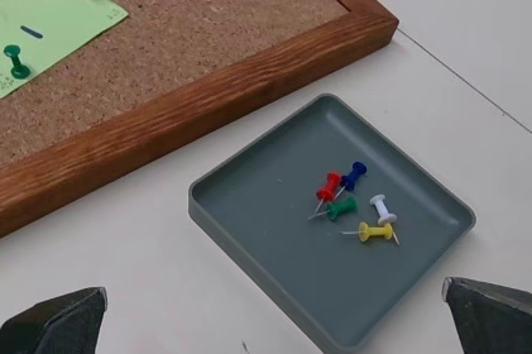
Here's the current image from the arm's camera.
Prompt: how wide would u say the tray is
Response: ~9.2 centimetres

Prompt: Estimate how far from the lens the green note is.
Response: ~22.7 centimetres

